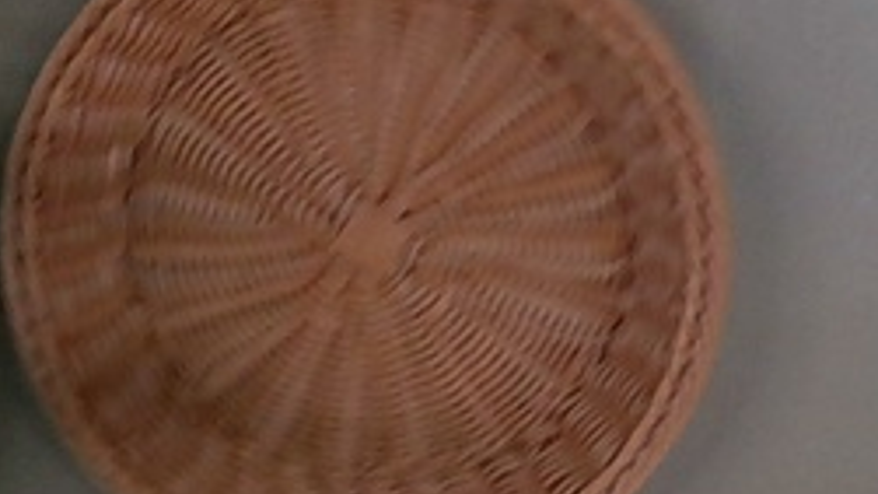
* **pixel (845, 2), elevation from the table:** 0 millimetres
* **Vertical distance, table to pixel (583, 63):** 29 millimetres
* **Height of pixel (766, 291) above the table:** 0 millimetres
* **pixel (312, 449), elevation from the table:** 19 millimetres
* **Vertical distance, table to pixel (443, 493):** 30 millimetres
